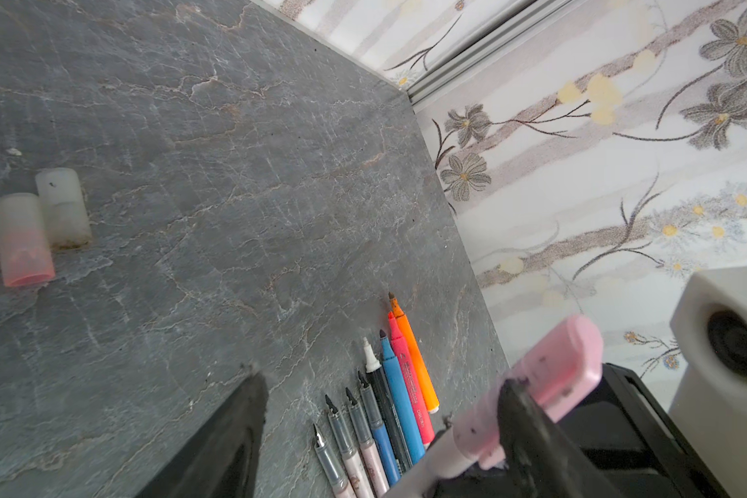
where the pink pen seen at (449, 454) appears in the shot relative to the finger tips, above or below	below
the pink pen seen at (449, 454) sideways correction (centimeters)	2.3 to the right
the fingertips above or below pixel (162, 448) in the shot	above
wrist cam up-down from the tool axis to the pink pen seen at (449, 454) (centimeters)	3.3 down
